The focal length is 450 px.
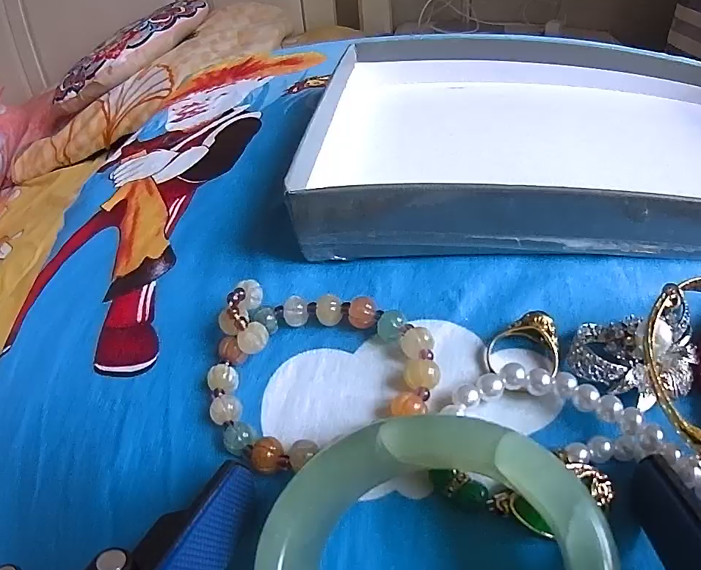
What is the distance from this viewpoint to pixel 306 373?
137 mm

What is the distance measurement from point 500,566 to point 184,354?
4.76 inches

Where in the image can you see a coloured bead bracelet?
(328,370)

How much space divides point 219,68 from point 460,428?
1.312 ft

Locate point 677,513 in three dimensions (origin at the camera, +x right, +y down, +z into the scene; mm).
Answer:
(64, 46, 65)

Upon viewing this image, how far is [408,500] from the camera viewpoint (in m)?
0.105

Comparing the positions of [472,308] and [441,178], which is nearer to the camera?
[472,308]

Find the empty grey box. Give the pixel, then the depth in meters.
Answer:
(519, 231), 0.144 meters

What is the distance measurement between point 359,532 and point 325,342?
61 mm

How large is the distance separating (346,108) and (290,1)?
0.896 metres

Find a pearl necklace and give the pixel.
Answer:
(653, 435)

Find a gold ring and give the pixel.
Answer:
(526, 333)

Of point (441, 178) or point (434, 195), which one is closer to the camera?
point (434, 195)

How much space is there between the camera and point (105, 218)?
9.02 inches

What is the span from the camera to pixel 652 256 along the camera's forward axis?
0.142 metres

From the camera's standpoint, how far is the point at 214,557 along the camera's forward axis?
86 mm

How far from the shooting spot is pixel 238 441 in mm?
119

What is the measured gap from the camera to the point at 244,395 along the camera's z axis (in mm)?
136

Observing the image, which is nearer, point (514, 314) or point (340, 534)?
point (340, 534)

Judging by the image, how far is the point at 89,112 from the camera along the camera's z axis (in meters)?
0.718

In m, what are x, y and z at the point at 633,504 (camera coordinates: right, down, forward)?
(0.069, 0.054, 0.087)
